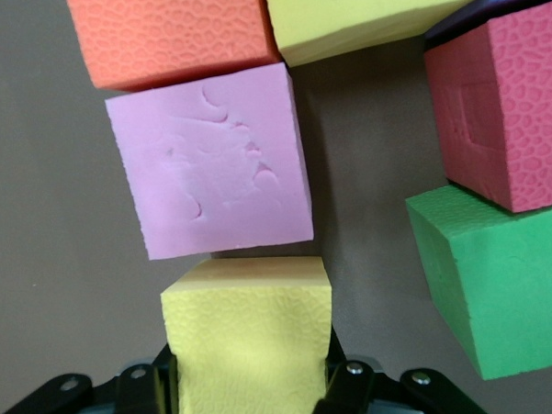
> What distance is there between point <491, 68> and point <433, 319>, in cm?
~14.1 centimetres
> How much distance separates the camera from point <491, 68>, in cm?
~10.6 centimetres
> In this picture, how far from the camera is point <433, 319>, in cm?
~19.7 centimetres
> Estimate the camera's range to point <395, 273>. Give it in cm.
~19.1 centimetres
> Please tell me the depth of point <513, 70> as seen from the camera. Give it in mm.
~102 millimetres
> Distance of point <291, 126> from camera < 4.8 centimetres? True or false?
false
